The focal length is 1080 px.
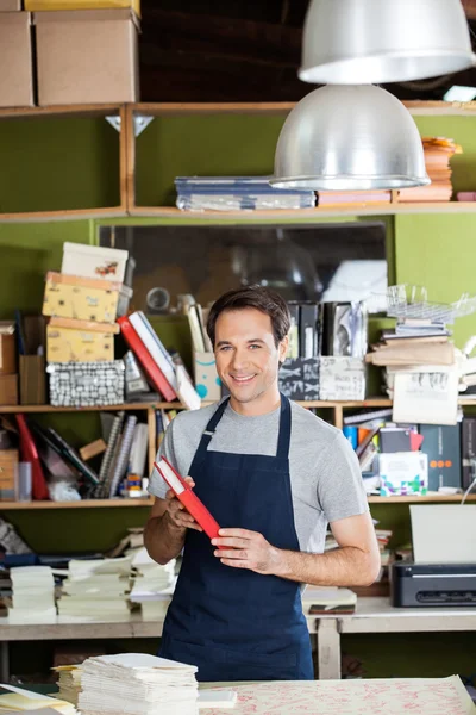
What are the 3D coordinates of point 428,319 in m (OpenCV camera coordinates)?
(0.85, -0.17, 4.80)

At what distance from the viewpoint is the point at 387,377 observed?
485cm

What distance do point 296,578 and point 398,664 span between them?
258 cm

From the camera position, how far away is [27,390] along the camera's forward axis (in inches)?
189

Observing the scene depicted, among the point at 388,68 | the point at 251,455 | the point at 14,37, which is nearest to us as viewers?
the point at 388,68

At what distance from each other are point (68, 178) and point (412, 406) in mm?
1927

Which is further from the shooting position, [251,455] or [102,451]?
[102,451]

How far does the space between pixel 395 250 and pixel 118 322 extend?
52.8 inches

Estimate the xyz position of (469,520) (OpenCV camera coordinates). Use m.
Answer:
(0.99, 0.69, 4.61)

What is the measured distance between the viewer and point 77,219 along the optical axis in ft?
16.3

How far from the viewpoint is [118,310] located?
4.80 metres

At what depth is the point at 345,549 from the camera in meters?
2.78

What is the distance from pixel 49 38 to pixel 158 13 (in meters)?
2.53

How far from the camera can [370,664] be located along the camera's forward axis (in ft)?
16.6

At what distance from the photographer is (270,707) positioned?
7.93 feet

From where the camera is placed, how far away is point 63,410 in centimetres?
479

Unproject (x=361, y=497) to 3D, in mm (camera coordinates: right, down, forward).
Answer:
(323, 367, 2828)

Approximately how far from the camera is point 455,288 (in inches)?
198

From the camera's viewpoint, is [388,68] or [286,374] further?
[286,374]

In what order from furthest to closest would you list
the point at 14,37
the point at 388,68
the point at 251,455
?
the point at 14,37 > the point at 251,455 > the point at 388,68

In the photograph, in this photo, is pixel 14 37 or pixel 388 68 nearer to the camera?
pixel 388 68

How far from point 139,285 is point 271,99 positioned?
417cm

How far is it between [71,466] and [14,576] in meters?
0.61
